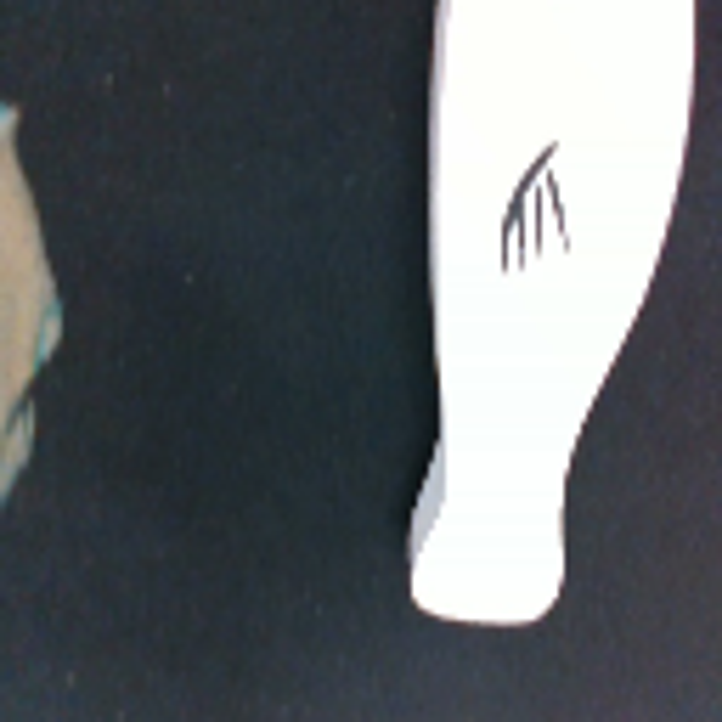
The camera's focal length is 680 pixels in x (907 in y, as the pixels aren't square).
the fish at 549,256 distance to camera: 3.8 in.
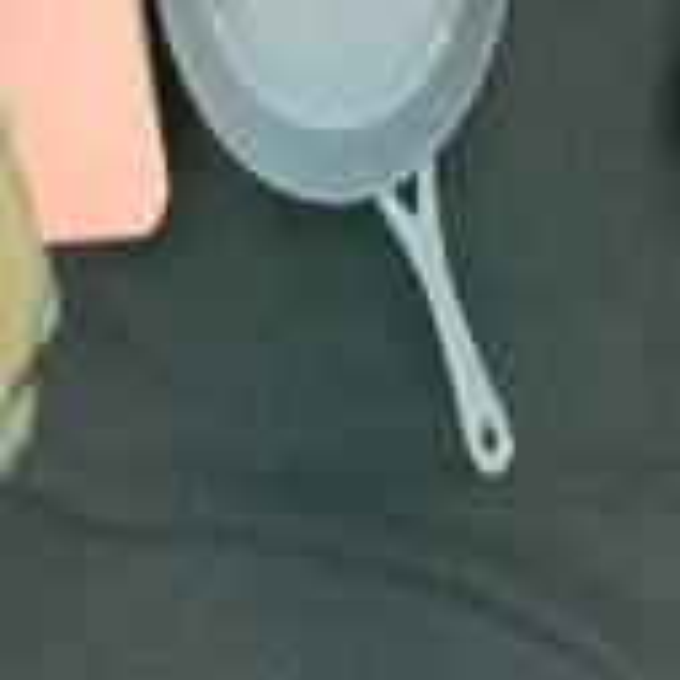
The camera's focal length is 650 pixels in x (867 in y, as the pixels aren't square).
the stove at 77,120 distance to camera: 8.7 in.
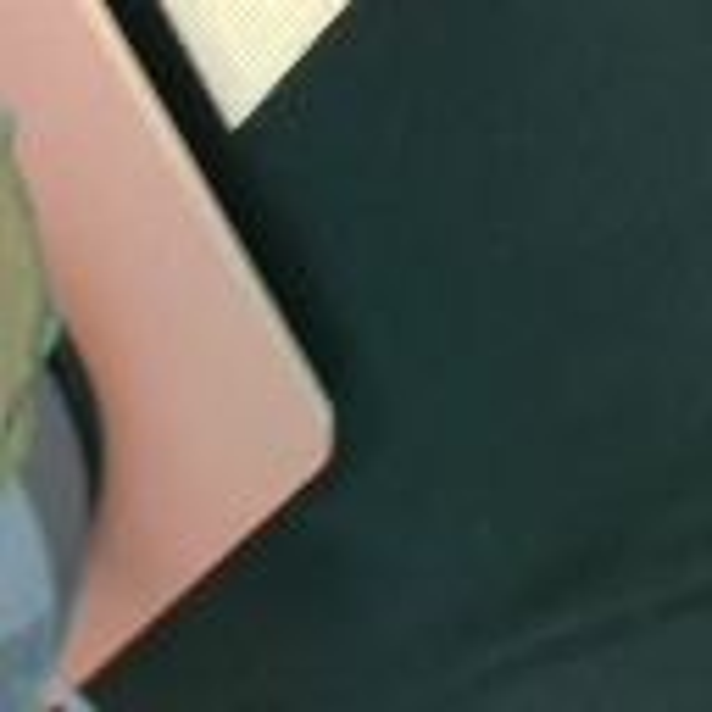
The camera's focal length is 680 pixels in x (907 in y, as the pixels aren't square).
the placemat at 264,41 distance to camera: 9.1 in.
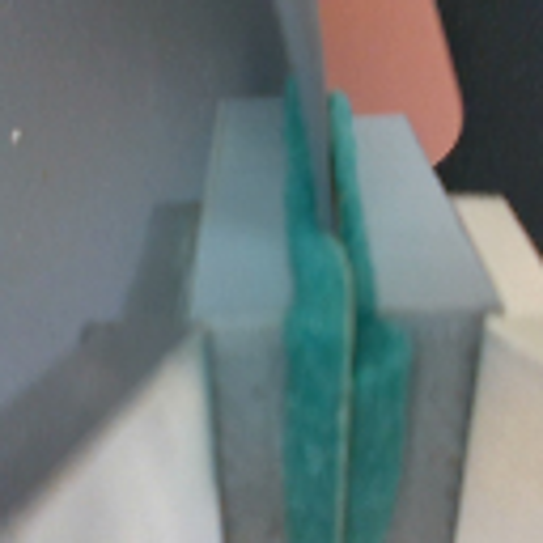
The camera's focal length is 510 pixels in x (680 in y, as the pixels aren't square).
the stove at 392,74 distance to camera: 6.3 in.
